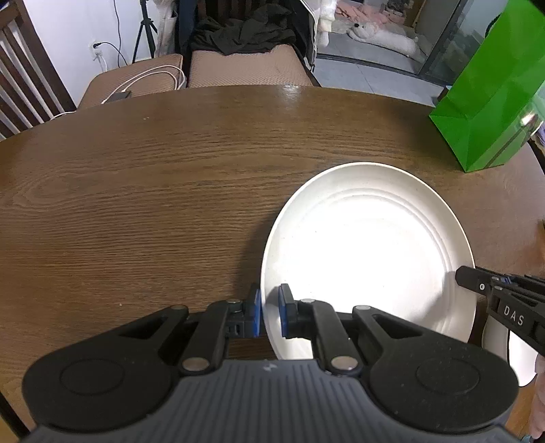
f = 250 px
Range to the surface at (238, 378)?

roughly 0.055 meters

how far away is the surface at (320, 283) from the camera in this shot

roughly 0.182 meters

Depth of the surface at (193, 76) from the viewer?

roughly 0.643 meters

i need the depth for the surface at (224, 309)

roughly 0.096 meters

